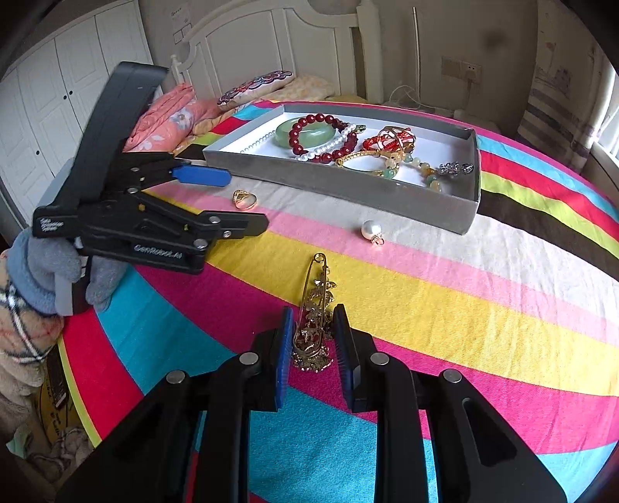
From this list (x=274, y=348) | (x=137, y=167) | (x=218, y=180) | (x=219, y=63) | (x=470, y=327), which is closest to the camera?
(x=274, y=348)

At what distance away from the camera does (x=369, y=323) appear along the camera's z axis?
0.125 meters

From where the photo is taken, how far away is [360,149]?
246mm

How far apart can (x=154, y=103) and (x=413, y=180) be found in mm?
1253

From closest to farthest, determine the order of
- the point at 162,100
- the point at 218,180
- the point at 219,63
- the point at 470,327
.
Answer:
the point at 470,327 → the point at 218,180 → the point at 162,100 → the point at 219,63

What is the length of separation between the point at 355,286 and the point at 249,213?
88 mm

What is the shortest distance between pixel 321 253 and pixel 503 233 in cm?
15.0

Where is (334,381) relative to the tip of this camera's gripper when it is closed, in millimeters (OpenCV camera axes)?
(10, 26, -22)

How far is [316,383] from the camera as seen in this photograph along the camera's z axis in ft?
0.355

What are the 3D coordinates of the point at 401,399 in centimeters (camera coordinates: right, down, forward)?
(2.6, 4.1, 5.5)

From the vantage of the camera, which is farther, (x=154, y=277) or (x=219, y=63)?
(x=219, y=63)

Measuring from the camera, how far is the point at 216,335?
5.23 inches

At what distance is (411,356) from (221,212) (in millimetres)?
143

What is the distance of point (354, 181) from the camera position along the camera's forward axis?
0.172 metres

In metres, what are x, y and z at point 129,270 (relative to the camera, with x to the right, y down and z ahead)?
(-0.181, 0.014, 0.185)

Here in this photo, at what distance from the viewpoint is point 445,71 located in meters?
0.640

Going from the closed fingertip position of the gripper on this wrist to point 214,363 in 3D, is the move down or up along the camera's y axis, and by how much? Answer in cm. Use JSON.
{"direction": "down", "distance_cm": 2.6}

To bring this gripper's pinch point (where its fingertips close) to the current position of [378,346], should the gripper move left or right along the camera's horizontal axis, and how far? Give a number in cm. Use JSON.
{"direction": "right", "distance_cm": 3.4}

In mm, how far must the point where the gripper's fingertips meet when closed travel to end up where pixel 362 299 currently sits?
31

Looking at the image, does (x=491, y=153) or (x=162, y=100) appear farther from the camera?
(x=162, y=100)

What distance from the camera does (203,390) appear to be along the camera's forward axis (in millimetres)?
64

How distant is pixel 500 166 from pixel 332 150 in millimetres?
210

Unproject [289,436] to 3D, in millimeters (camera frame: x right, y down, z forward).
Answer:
(-11, 88, 91)

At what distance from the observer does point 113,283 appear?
0.151 metres

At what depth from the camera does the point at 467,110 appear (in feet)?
2.328

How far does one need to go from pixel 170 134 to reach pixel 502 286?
121.2 cm
